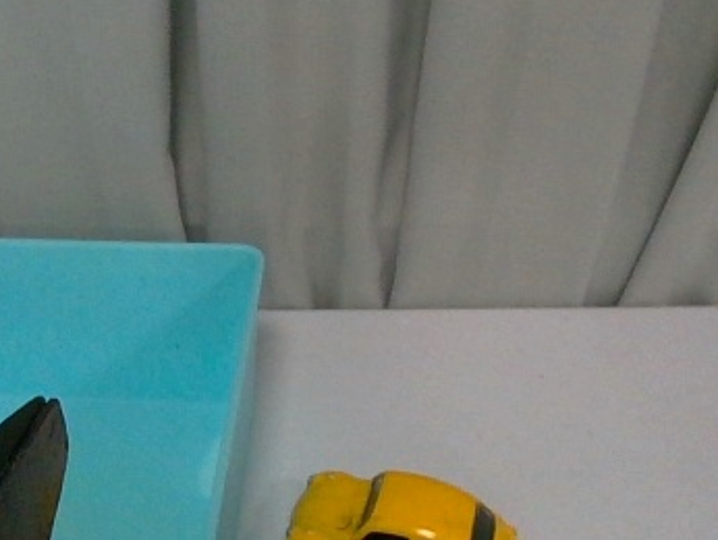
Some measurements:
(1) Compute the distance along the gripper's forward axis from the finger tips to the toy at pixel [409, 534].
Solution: Roughly 15.9 cm.
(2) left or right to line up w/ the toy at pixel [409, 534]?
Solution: Right.
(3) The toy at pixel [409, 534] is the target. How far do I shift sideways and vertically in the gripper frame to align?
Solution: 3.3 cm to the right, 21.5 cm down.
